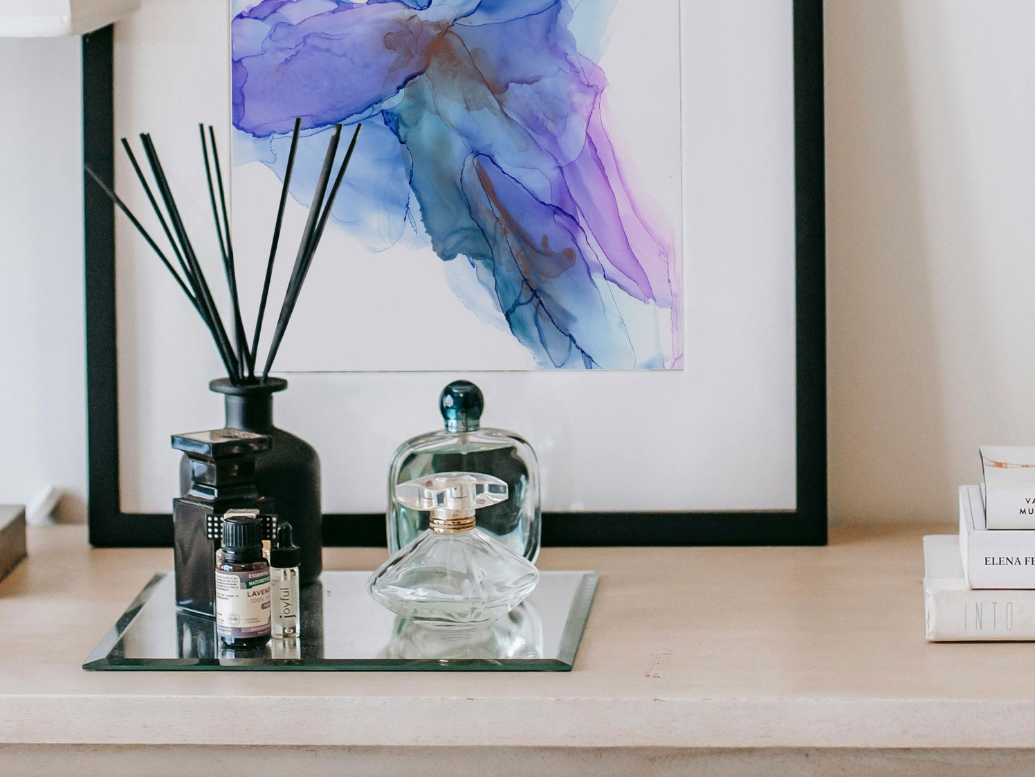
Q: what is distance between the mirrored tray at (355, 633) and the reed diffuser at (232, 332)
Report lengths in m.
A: ~0.22 m
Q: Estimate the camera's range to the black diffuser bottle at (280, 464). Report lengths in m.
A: About 1.40 m from the camera.
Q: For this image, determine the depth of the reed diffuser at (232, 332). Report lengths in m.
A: Depth: 1.50 m.
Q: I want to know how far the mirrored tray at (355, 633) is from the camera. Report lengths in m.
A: Approximately 1.34 m.
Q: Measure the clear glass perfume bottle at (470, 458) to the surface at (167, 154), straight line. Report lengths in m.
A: Best guess: 0.26 m.
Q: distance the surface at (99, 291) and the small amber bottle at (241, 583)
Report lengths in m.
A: Roughly 0.25 m.
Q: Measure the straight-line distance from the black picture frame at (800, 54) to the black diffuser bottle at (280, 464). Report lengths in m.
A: I get 0.37 m.
